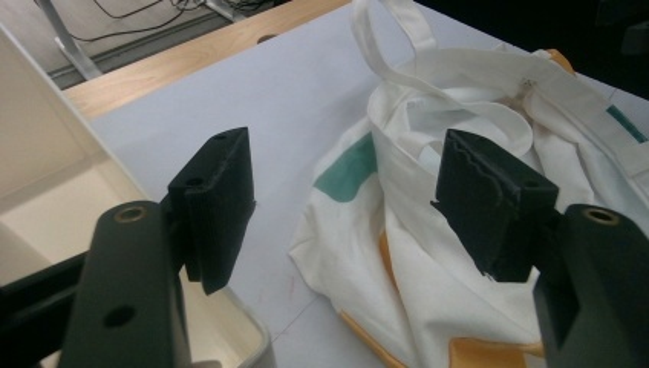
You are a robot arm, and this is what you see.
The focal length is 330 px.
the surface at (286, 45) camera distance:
455 mm
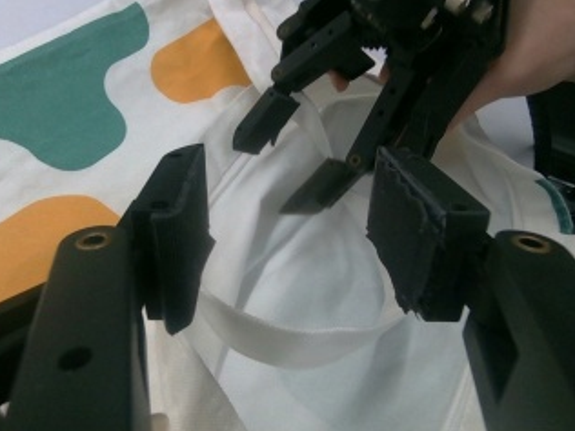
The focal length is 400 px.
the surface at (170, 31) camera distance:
297 mm
